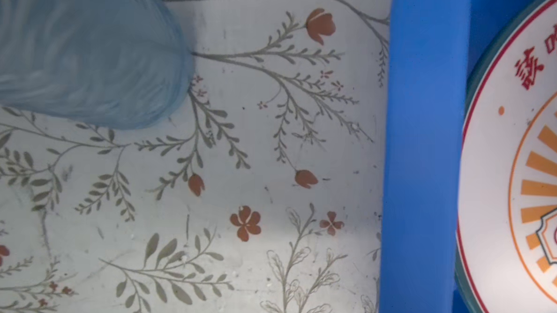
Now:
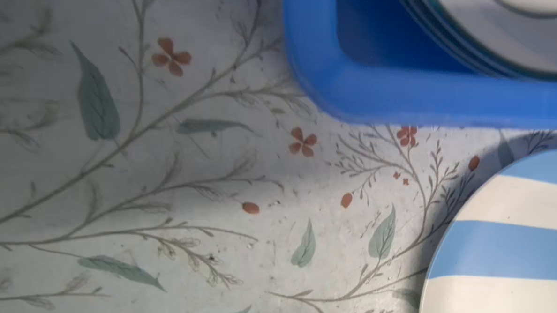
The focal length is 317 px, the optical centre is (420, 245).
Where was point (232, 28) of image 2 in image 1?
out of view
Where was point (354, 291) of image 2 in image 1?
out of view
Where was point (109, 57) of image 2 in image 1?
out of view
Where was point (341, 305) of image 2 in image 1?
out of view
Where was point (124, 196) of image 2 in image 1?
out of view
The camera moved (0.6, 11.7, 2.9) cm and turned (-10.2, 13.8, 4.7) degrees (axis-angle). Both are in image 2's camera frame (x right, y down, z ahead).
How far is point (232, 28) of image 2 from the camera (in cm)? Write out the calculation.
In image 1: out of view, so can't triangulate
Depth ~ 14.6 cm
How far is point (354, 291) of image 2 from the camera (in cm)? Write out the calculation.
In image 1: out of view, so can't triangulate
Depth ~ 19.6 cm
